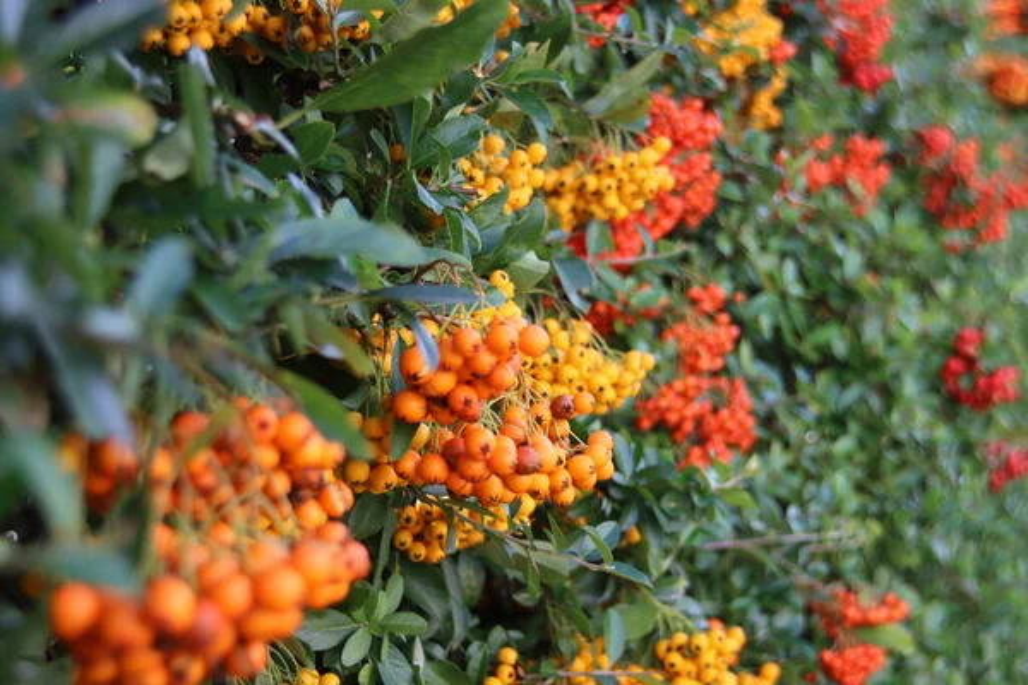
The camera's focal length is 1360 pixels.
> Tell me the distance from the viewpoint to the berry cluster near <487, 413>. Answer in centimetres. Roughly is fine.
31
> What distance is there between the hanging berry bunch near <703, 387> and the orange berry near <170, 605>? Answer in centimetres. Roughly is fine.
33
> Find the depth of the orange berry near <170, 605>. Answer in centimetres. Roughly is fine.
21
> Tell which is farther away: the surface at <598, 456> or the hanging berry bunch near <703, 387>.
hanging berry bunch near <703, 387>
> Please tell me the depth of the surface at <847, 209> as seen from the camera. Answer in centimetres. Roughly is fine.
64
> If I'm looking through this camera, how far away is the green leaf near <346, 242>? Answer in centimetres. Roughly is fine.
25
